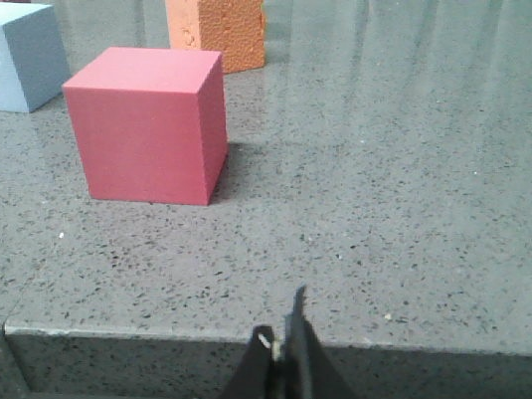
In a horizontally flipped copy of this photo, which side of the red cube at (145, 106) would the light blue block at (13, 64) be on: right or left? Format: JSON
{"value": "right"}

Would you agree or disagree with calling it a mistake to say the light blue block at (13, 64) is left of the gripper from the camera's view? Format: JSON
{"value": "disagree"}

